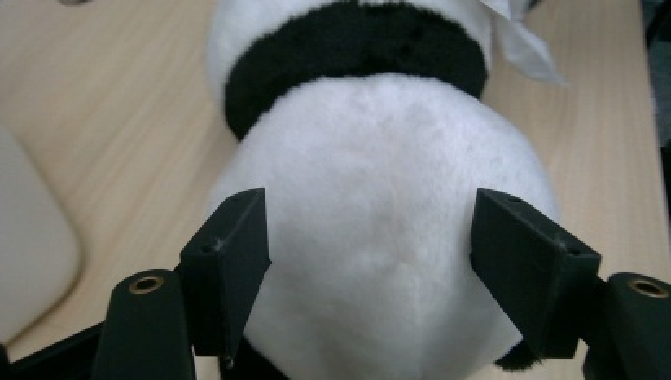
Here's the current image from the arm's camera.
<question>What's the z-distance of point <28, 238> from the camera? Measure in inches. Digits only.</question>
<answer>7</answer>
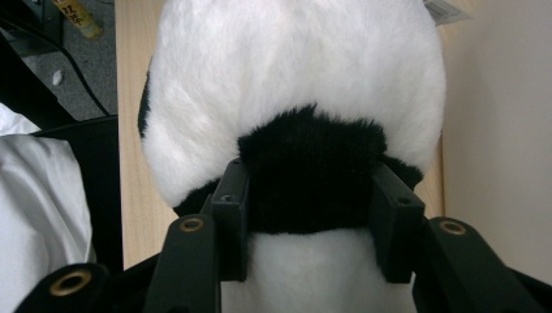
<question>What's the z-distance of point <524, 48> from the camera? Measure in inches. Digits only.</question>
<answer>5</answer>
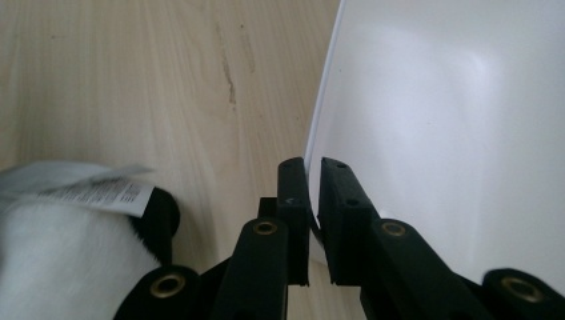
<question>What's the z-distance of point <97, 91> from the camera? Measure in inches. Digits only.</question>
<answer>10</answer>
